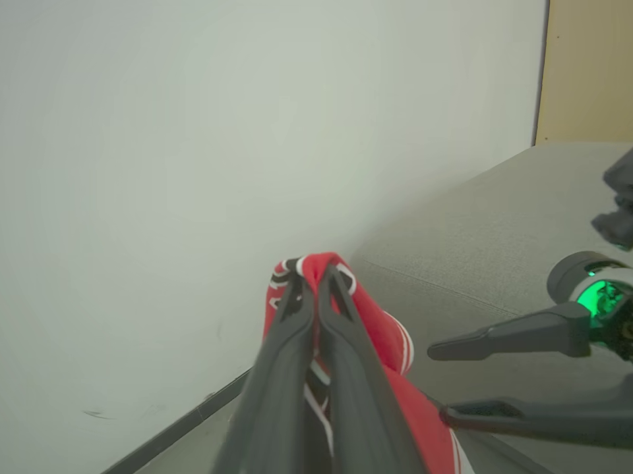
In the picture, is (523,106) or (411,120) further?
(523,106)

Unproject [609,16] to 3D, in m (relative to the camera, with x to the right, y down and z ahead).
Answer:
(1.164, -0.879, 1.163)

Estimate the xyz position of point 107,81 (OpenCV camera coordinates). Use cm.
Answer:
(-30.7, -23.0, 46.1)

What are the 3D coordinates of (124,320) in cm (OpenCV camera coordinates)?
(-33.0, 14.4, 55.8)

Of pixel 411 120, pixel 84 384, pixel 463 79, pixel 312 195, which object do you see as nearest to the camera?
pixel 84 384

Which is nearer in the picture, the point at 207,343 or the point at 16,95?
the point at 16,95

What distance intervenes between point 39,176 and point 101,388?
367 millimetres

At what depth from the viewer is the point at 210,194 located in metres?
0.605

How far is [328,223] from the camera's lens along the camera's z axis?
0.824m

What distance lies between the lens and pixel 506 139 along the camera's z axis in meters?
1.430

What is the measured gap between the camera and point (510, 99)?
1.356 meters

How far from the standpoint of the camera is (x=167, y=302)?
1.970 ft

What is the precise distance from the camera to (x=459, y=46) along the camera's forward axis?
1010mm

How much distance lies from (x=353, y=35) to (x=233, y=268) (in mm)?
590

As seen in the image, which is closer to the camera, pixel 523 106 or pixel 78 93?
pixel 78 93

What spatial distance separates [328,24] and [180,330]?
0.703m

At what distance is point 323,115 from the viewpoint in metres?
0.727

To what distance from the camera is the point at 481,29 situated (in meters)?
1.073

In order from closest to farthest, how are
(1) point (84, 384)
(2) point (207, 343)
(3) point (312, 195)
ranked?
(1) point (84, 384)
(2) point (207, 343)
(3) point (312, 195)

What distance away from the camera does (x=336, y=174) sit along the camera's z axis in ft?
2.619

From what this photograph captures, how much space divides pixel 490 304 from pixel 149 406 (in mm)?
633

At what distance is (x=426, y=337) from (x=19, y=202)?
0.619 m

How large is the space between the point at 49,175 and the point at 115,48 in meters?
0.207
